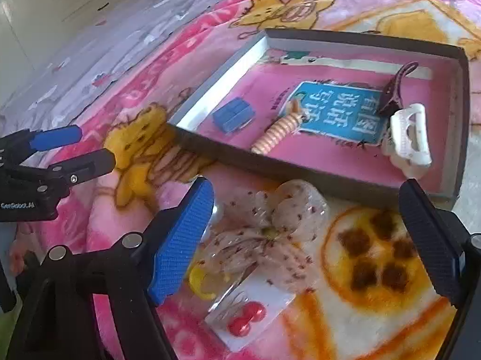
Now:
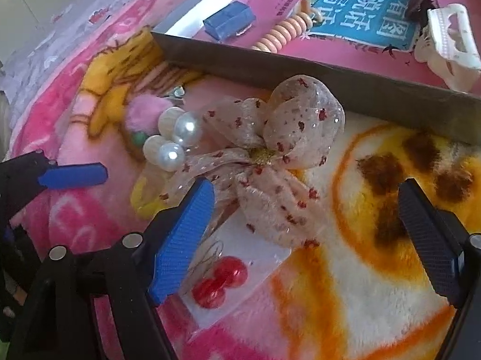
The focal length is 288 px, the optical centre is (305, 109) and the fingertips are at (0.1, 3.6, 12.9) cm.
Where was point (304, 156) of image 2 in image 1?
[301, 235]
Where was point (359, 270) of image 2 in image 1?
[341, 306]
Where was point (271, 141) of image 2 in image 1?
[278, 224]
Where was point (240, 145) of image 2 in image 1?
[255, 226]
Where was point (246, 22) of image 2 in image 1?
[247, 117]
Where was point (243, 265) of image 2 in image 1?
[262, 307]
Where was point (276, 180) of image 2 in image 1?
[283, 251]
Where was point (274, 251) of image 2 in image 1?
[284, 297]
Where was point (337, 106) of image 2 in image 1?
[323, 202]
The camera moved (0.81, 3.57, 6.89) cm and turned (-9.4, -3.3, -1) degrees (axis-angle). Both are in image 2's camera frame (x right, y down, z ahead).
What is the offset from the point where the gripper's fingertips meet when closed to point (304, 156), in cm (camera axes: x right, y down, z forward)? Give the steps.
In image 1: (301, 235)
Lens distortion: too large to triangulate
Depth ~ 13.7 cm
Right of the camera = (x - centre x) * depth / focal length = (304 - 305) * 13.7 / 288 = 0.0 cm
Down from the camera = (y - centre y) * depth / focal length = (156 - 109) * 13.7 / 288 = 2.2 cm
Offset = (right, down, depth) - fingertips = (0.0, 2.2, 13.7) - (0.1, 3.6, 12.9) = (-0.1, -1.4, 0.8) cm
Between the fingers? maybe
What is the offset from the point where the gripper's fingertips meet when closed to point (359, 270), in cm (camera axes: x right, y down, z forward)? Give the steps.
In image 1: (341, 306)
Lens distortion: too large to triangulate
Depth ~ 12.6 cm
Right of the camera ~ 2.7 cm
Down from the camera ~ 8.1 cm
Offset = (right, down, depth) - fingertips = (2.7, 8.1, 12.6) - (0.1, 3.6, 12.9) = (2.6, 4.5, -0.3) cm
Between the fingers? no
